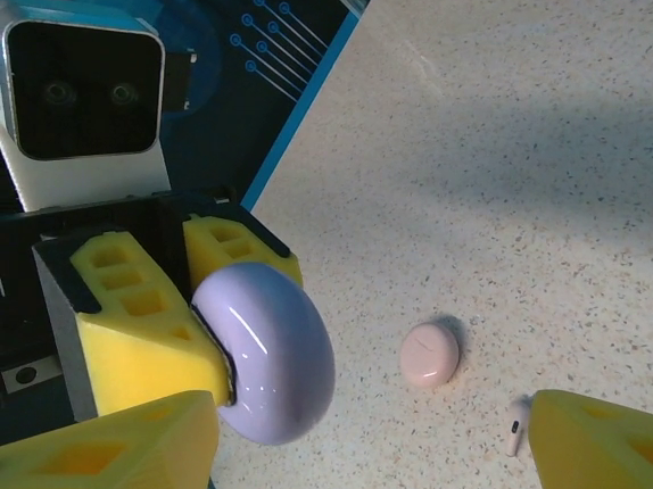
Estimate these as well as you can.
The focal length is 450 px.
Q: Suppose a fan blew on the pale earbud at (518, 424) from the side that faces away from the centre of the picture. Which way would it get pushed, right or left? Answer in JSON.
A: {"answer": "left"}
Q: Splitting the image down the middle, would the left piece hold more or less of the pale earbud at (518, 424) than the right piece? Answer in JSON.
A: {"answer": "less"}
